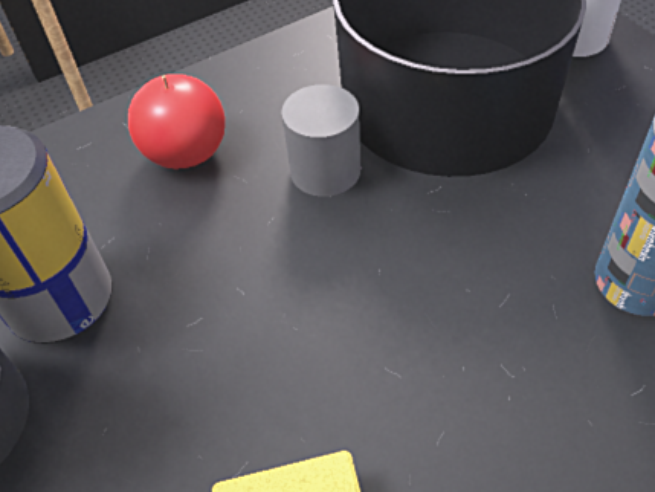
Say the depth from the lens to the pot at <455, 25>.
596 millimetres
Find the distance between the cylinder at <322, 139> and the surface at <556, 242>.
167 millimetres
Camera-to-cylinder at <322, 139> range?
461 millimetres
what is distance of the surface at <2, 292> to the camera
399 millimetres
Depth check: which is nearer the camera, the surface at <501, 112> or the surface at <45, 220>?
the surface at <45, 220>
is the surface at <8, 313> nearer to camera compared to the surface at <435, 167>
yes
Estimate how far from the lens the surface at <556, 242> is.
469 millimetres
